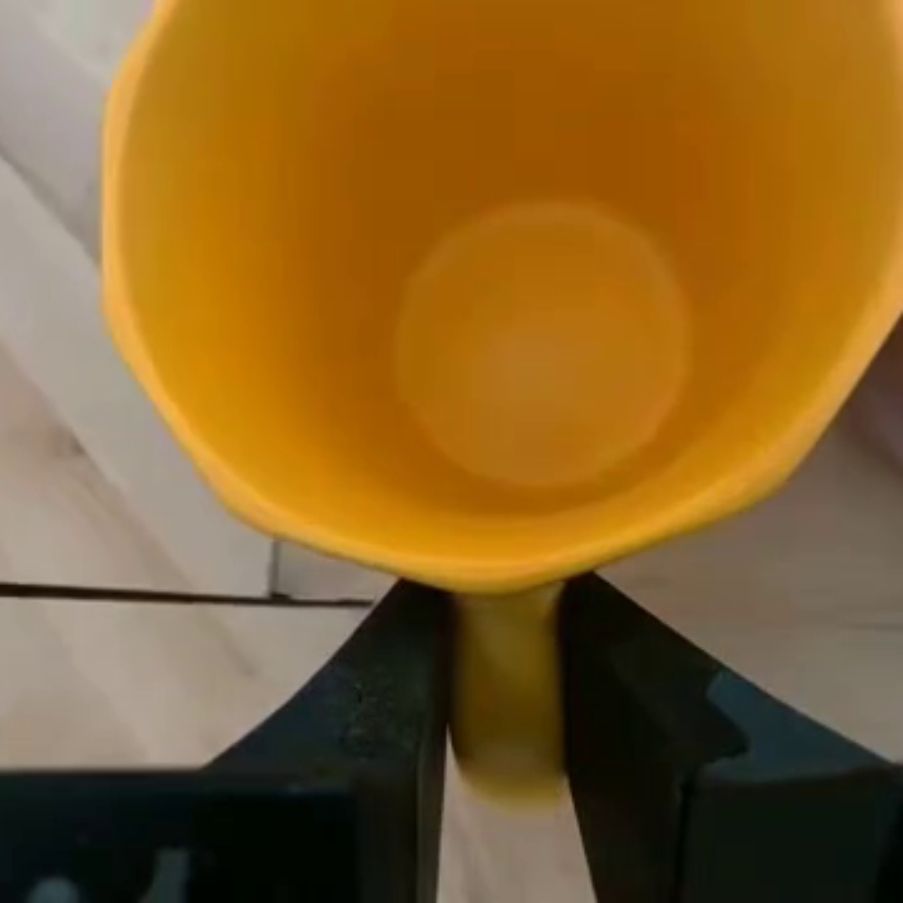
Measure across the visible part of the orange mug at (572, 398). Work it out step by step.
Physical span ≈ 7.3 cm
Edge pixels: (151, 398), (844, 398)
Apparent span = 844 - 151 = 693 px
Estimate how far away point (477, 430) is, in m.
0.142
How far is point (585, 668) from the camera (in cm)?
8.7
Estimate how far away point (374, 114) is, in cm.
12.1
